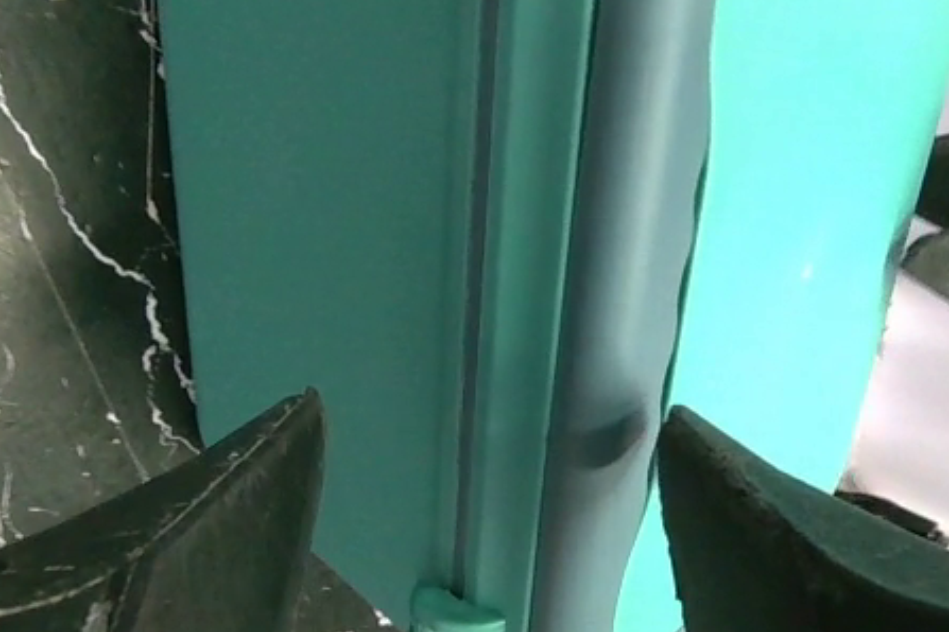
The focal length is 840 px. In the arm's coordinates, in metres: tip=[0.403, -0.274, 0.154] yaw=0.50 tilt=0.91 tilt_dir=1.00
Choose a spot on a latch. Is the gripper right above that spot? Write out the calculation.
Latch: pixel (449, 620)
Spot straight below the gripper: (466, 404)
Error right in the image: about -0.008 m
Error up in the image: about -0.048 m
Image right, in the arm's axes = (cos(yaw), sin(yaw)) = (cos(0.50), sin(0.50)) = (0.878, 0.479)
Image up, in the arm's axes = (-sin(yaw), cos(yaw)) = (-0.479, 0.878)
Move = error right * image right + error up * image up = -0.008 * (0.878, 0.479) + (-0.048) * (-0.479, 0.878) = (0.016, -0.046) m
New position = tip + move = (0.403, -0.274) + (0.016, -0.046) = (0.419, -0.320) m
Length of the move = sqrt(0.016^2 + (-0.046)^2) = 0.049 m
Lined up (within 0.02 m)? 0.049 >= 0.02, so no
